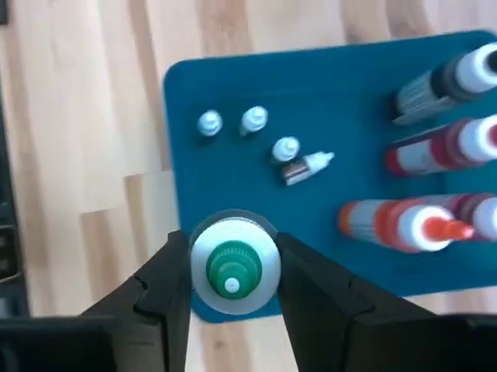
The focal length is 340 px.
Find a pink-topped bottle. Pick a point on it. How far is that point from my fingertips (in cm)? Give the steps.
Where the fingertips would meet: pixel (233, 245), depth ≈ 10.9 cm
Pink-topped bottle: pixel (496, 215), depth ≈ 20.5 cm
Forward = object depth - fingertip depth = 20.5 - 10.9 = 9.6 cm
Right of the fingertips ≈ 17.2 cm
Down from the fingertips ≈ -0.2 cm
Straight-line distance = √(forward² + right² + down²) = √(9.6² + 17.2² + (-0.2)²) = 19.7 cm
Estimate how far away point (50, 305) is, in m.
0.29
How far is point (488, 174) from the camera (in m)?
0.26
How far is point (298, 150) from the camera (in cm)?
30.3
